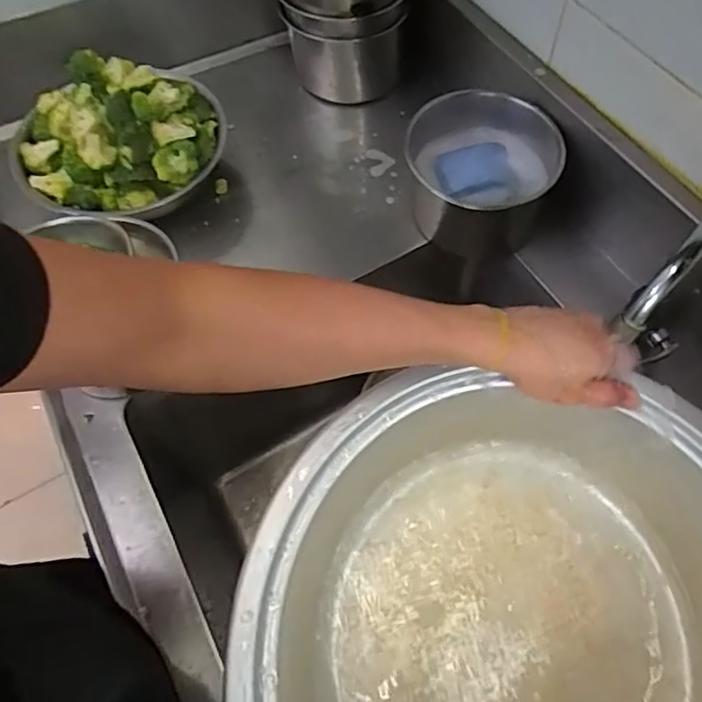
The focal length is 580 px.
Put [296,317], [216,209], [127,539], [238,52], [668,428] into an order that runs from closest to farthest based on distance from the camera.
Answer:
[296,317] < [668,428] < [127,539] < [216,209] < [238,52]

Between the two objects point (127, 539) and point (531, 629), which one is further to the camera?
point (127, 539)

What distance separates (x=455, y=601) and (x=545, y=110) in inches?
22.94

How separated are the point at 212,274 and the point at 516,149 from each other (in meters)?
0.523

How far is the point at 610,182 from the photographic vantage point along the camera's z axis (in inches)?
28.33

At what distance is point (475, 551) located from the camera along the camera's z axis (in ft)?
1.914

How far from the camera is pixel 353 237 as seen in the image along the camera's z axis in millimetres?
809

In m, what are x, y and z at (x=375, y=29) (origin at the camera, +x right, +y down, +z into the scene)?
(0.034, -0.457, 0.782)

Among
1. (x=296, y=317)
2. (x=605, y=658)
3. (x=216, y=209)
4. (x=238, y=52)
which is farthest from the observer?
(x=238, y=52)

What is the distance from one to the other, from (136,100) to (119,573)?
0.544 m

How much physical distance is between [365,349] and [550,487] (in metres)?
0.294

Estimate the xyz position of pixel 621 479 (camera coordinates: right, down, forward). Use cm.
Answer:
(28.0, 13.1, 58.9)

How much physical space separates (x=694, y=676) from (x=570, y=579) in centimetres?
12.9

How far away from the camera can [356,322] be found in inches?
16.54

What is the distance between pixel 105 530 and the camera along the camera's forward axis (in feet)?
2.133

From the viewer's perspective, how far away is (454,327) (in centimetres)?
43.8

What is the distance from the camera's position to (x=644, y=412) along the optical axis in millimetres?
485

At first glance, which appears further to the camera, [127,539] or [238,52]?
[238,52]

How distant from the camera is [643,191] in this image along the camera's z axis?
27.92 inches

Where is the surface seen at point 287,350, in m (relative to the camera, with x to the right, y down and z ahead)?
(-0.042, -0.003, 0.408)

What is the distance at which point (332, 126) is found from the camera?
2.923 feet

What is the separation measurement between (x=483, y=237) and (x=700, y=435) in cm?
41.8

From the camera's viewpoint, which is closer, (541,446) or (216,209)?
(541,446)
